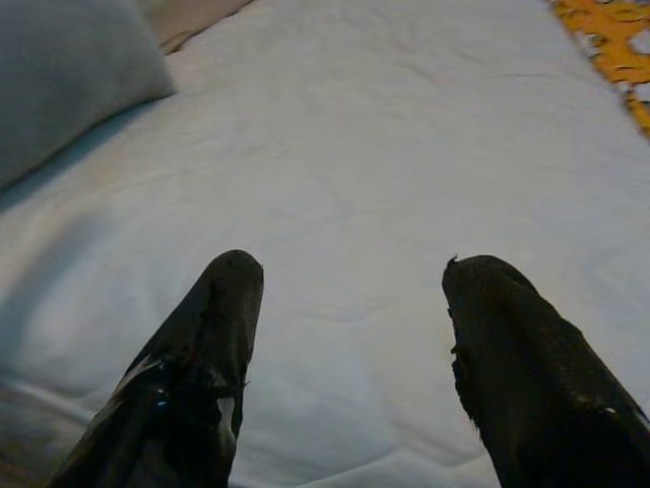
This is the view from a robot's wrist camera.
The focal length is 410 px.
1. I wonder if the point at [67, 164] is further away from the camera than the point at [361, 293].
Yep
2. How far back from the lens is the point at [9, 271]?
0.358 m
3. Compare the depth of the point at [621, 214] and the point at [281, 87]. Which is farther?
The point at [281, 87]
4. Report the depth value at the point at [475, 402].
0.083 m
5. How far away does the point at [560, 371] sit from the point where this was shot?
0.061 m
